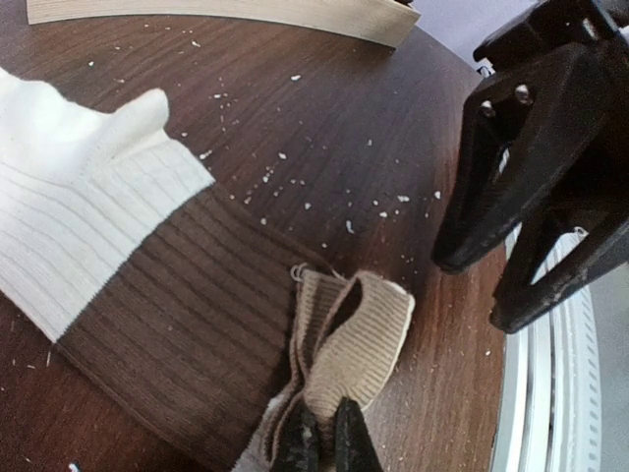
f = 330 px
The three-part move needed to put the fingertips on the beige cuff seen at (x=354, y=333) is 1 cm right, 2 cm up and 1 cm forward.
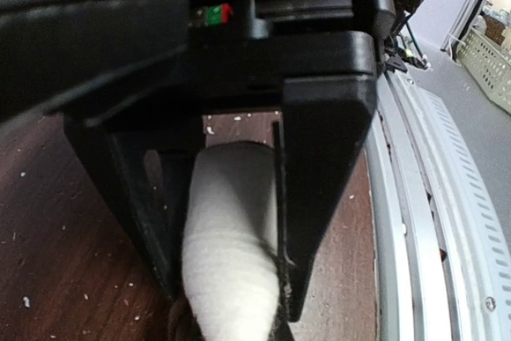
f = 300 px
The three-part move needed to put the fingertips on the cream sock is 0 cm left, 3 cm up and 0 cm back.
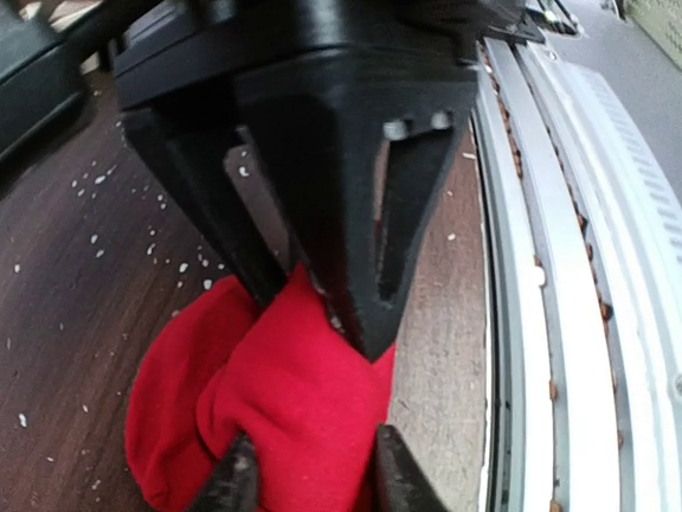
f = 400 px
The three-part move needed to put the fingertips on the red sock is 1 cm left, 2 cm up and 0 cm back.
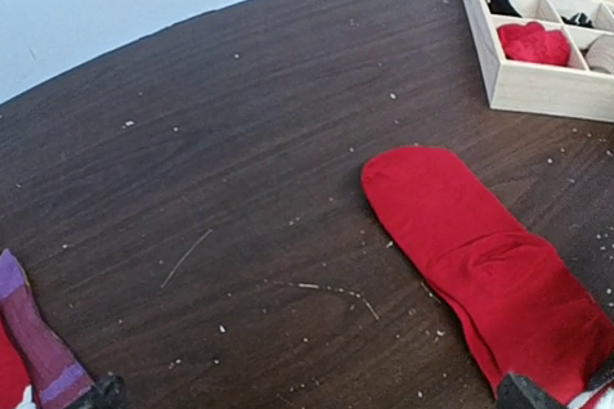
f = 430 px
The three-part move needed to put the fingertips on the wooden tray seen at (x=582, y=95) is 24 cm right, 2 cm up and 28 cm forward.
